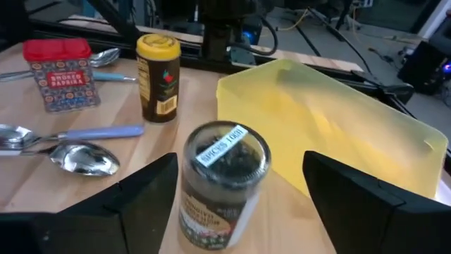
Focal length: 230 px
From the tips of the fingers, how far forward along the approach axis is the jar at column 225, row 176?
1.8 centimeters
From the wrist cam's point of view, where is the jar at column 225, row 176 relative to the gripper's aim, horizontally and vertically?
Left: 1.0 centimeters, down: 1.8 centimeters
